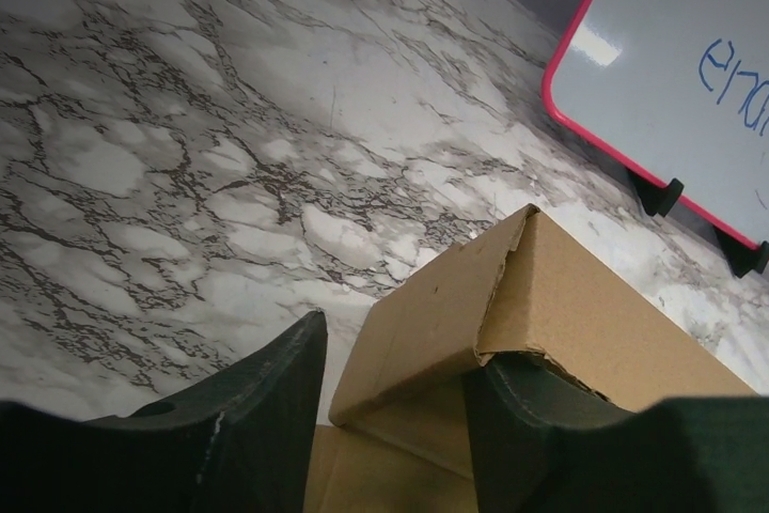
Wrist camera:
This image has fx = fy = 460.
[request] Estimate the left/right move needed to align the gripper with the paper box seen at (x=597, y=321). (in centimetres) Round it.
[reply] right: 5cm
